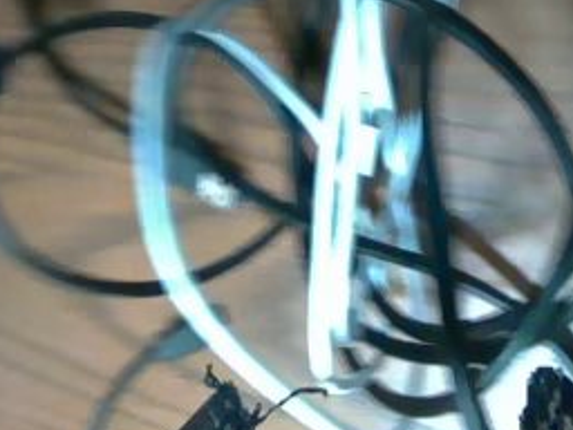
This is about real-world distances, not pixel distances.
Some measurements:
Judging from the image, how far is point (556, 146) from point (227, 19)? Close to 11 cm.
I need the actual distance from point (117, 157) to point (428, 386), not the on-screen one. Roughly 14 cm.
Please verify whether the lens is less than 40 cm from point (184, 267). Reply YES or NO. YES
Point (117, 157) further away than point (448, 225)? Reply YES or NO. YES
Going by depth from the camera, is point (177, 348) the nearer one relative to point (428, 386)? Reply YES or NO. NO
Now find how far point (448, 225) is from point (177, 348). Just about 12 cm.
